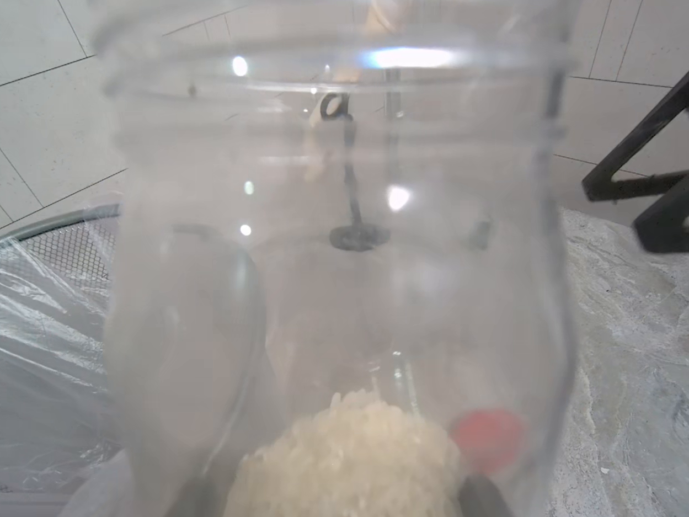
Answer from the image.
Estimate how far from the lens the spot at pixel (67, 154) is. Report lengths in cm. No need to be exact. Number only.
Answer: 49
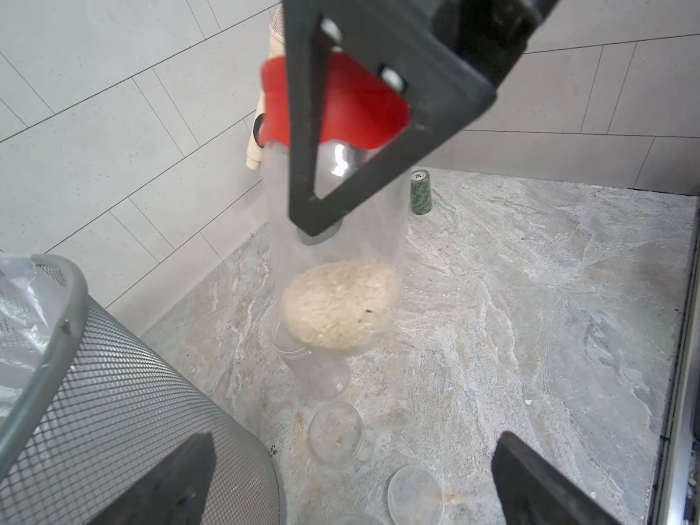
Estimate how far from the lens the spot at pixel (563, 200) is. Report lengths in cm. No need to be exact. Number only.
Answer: 48
